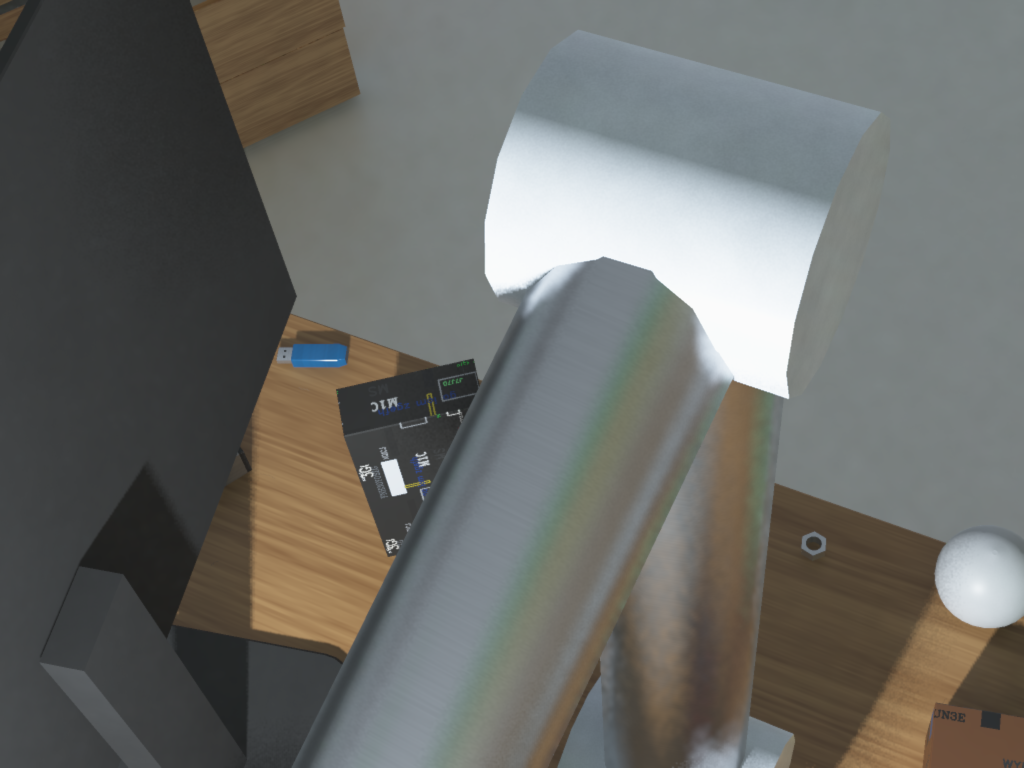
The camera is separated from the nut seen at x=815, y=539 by 113.1 cm.
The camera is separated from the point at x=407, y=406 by 103.3 cm.
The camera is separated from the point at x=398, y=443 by 104.4 cm.
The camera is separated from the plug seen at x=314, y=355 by 125.3 cm.
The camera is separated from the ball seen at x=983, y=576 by 104.0 cm.
